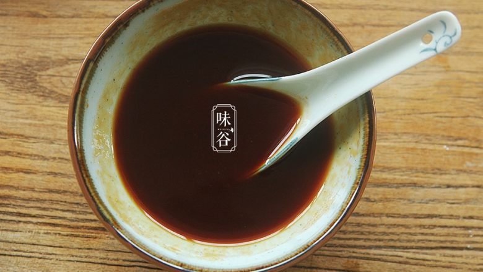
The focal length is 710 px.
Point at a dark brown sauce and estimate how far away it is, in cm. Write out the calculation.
Location: (186, 135)
Edge pixels: (163, 44), (269, 233)
Size in pixels = sqrt((269 - 163)^2 + (233 - 44)^2) = 217 px
True size: about 10.0 cm
Depth = focal length * true size / size in pixels = 710 * 10.0 / 217 = 32.7 cm
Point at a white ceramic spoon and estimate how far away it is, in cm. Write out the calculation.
Location: (358, 72)
Edge pixels: (256, 171), (456, 20)
Size in pixels = sqrt((456 - 256)^2 + (171 - 20)^2) = 251 px
True size: about 10.8 cm
Depth = focal length * true size / size in pixels = 710 * 10.8 / 251 = 30.5 cm
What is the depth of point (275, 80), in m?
0.323
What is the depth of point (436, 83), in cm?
34.9
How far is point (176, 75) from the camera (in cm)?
33.0
